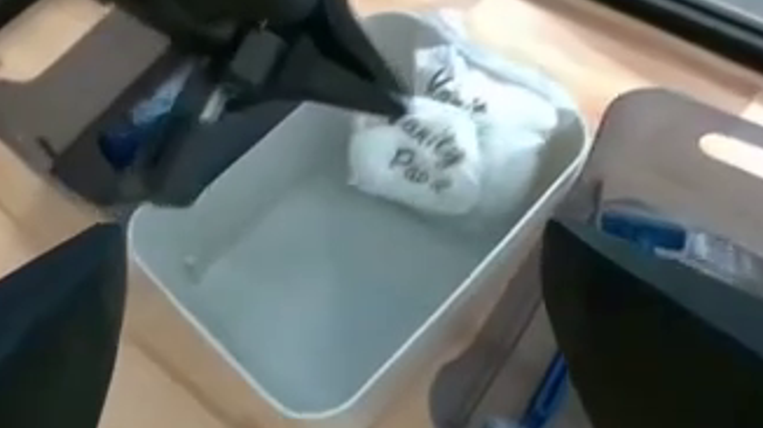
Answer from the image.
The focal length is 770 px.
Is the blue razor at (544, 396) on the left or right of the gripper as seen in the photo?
Right.
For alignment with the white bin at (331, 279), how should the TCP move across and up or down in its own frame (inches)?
Right by 0.7 inches; down by 6.4 inches.
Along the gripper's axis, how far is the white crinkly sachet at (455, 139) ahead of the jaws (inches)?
10.3 inches.
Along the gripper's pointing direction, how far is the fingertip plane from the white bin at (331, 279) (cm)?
26.5 centimeters.
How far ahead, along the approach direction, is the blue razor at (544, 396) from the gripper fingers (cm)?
19.3 centimeters.
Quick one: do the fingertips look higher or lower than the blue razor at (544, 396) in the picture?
Higher.
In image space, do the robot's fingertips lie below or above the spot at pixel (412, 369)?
Above.
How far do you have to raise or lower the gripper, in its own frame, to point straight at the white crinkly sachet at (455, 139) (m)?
Down by 0.080 meters.
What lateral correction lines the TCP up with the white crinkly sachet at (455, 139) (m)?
Right by 0.077 meters.
